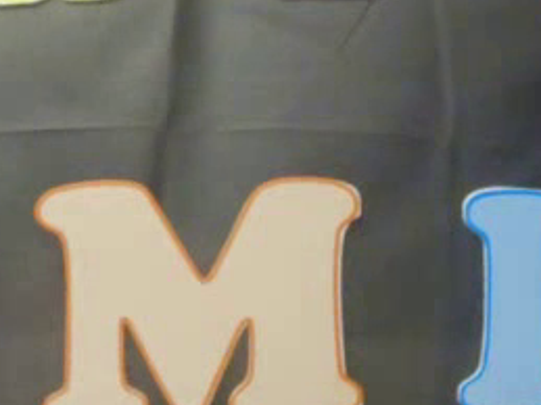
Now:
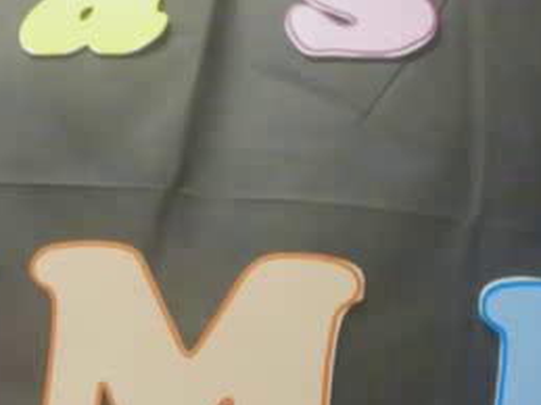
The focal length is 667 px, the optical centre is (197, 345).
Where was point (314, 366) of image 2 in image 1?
[323, 281]
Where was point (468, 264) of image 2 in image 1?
[449, 178]
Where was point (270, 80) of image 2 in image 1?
[245, 19]
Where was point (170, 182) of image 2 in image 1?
[161, 119]
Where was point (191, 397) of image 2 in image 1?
[211, 322]
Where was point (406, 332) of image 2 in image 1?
[401, 243]
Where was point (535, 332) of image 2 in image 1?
[513, 236]
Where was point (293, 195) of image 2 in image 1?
[282, 124]
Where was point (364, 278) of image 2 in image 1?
[360, 196]
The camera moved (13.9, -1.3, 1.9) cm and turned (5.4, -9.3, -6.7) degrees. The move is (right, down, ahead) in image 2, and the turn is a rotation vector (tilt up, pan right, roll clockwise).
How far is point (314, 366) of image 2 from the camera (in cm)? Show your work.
In image 1: (323, 281)
Lens distortion: too large to triangulate
Depth by eye ≈ 67.9 cm
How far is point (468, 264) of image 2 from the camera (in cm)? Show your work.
In image 1: (449, 178)
Lens distortion: too large to triangulate
Depth by eye ≈ 65.2 cm
